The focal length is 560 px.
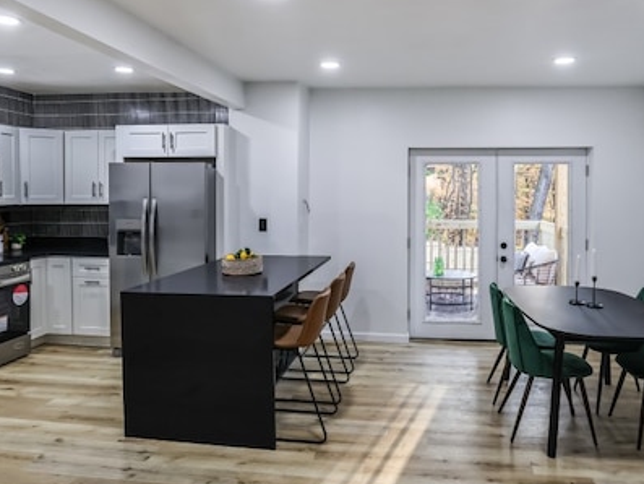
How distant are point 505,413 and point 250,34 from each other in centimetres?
303

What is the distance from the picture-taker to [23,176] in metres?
5.63

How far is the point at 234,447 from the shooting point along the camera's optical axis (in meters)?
3.37

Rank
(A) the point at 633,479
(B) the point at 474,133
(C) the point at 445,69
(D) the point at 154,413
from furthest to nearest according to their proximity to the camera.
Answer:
(B) the point at 474,133 > (C) the point at 445,69 > (D) the point at 154,413 > (A) the point at 633,479

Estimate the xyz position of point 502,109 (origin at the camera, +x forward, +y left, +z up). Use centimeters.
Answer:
(528, -174, 128)

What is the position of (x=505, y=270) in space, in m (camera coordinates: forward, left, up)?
(5.43, -1.81, -0.28)

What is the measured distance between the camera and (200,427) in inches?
135

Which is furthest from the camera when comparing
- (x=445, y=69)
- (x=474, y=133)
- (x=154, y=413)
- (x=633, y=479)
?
(x=474, y=133)

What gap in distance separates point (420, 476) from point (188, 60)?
3169 millimetres

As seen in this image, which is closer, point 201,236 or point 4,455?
point 4,455

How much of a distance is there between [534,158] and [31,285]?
4.88 m

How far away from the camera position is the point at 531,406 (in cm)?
384

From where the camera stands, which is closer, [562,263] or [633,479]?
[633,479]

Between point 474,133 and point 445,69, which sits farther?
point 474,133

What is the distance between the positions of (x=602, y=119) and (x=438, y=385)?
2.99m

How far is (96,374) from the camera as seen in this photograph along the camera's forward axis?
4.76 m

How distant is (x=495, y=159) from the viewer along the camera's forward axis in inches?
212

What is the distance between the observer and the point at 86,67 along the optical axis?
471 cm

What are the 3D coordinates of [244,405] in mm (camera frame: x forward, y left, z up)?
(3340, 445, -944)

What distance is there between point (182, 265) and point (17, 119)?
2.46 metres

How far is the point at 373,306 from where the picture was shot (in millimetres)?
5578

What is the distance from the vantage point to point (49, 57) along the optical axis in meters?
4.38

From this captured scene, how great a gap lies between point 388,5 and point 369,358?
10.1 ft
